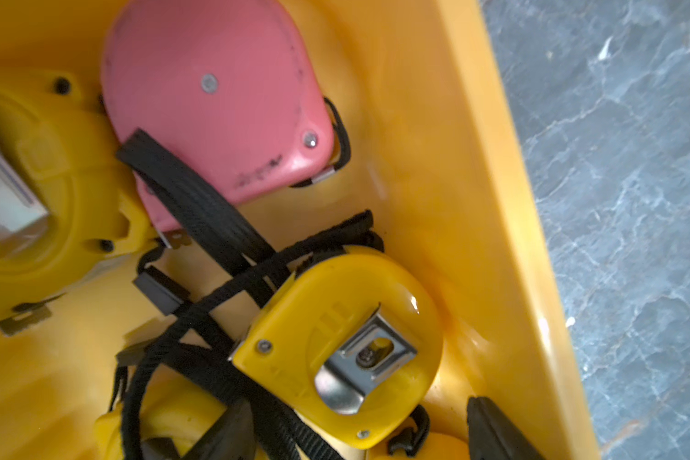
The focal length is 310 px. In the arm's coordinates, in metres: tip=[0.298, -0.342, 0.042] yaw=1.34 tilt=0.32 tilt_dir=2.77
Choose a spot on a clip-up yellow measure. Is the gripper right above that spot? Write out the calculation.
Clip-up yellow measure: at (341, 346)
Spot straight below the gripper: (355, 419)
Offset right in the image ≈ -0.004 m
Offset up in the image ≈ 0.026 m
Image right, in the arm's axes = (cos(yaw), sin(yaw)) = (cos(1.34), sin(1.34)) = (0.229, 0.973)
Image up, in the arm's axes = (-sin(yaw), cos(yaw)) = (-0.973, 0.229)
Move = offset right × image right + offset up × image up = -0.004 × (0.229, 0.973) + 0.026 × (-0.973, 0.229) = (-0.026, 0.002) m
Goal = tip + move = (0.298, -0.342) + (-0.026, 0.002) = (0.272, -0.340) m
Distance to move = √((-0.026)² + 0.002²) = 0.026 m
Lined up (within 0.02 m)? 0.026 ≥ 0.02, so no
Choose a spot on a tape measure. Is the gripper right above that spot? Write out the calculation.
Tape measure: at (26, 204)
Spot straight below the gripper: (355, 419)
Offset right in the image ≈ -0.086 m
Offset up in the image ≈ 0.063 m
Image right, in the arm's axes = (cos(yaw), sin(yaw)) = (cos(1.34), sin(1.34)) = (0.229, 0.973)
Image up, in the arm's axes = (-sin(yaw), cos(yaw)) = (-0.973, 0.229)
Move = offset right × image right + offset up × image up = -0.086 × (0.229, 0.973) + 0.063 × (-0.973, 0.229) = (-0.081, -0.069) m
Goal = tip + move = (0.298, -0.342) + (-0.081, -0.069) = (0.217, -0.411) m
Distance to move = √((-0.081)² + (-0.069)²) = 0.106 m
Lined up (within 0.02 m)? 0.106 ≥ 0.02, so no
